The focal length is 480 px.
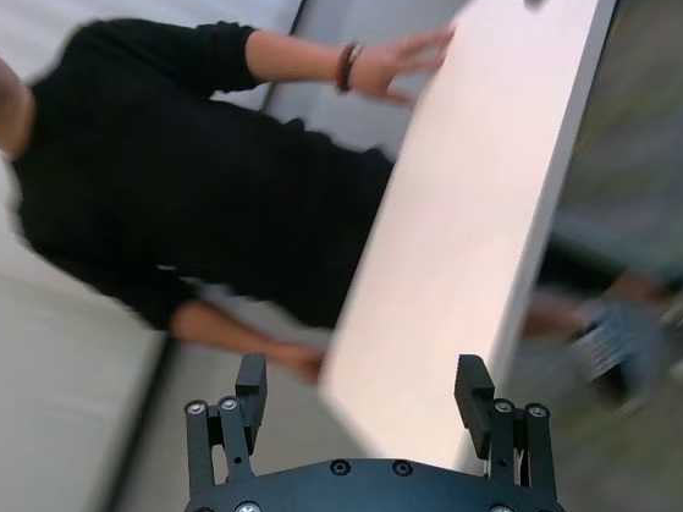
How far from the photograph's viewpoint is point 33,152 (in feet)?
2.58

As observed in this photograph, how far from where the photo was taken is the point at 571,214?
151.0 cm

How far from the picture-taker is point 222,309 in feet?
3.16

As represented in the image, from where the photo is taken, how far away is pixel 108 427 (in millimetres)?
1253

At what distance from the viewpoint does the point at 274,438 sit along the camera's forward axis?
1384mm

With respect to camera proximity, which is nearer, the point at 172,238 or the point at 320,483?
the point at 320,483

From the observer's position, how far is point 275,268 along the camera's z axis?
2.842 feet

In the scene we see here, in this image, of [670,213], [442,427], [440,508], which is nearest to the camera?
[440,508]

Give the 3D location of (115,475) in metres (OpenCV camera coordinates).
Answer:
(-0.596, 0.580, 1.253)

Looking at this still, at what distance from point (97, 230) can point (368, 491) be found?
2.716 feet

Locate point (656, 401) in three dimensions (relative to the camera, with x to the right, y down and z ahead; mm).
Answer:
(691, 318, 1061)

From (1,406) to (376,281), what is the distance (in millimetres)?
1103

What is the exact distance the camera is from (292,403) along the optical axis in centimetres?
139.5

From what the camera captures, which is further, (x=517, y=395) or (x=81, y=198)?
(x=517, y=395)

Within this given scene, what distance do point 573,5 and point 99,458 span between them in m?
1.40

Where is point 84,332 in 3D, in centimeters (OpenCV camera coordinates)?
(-66.7, 20.0, 123.0)

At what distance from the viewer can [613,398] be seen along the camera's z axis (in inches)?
45.13

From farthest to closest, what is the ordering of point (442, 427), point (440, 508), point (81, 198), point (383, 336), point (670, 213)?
point (670, 213), point (81, 198), point (383, 336), point (442, 427), point (440, 508)

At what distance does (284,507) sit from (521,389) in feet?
4.95

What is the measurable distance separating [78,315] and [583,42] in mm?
1257

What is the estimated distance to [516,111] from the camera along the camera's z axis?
45.2 cm

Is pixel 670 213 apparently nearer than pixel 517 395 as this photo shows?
Yes

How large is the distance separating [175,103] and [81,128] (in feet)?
0.52
